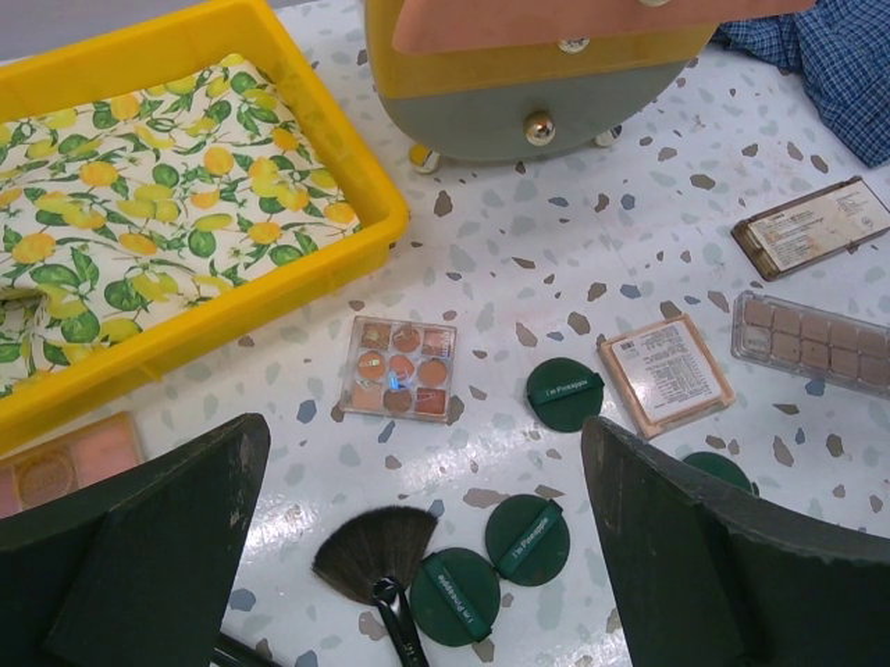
Query: If the gripper pulled the round green disc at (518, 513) sideways toward itself, which way would the round green disc slide, left or right, from the camera's view? Answer in JSON.
Result: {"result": "left"}
Query: With scissors working down from the picture's top, which of the palette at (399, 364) or the round green disc do they reach first? Answer in JSON.
Result: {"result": "the palette"}
Query: If the gripper and the round green disc were listed in the camera's left-to-right order, would the round green disc come first? Answer in JSON.
Result: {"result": "no"}
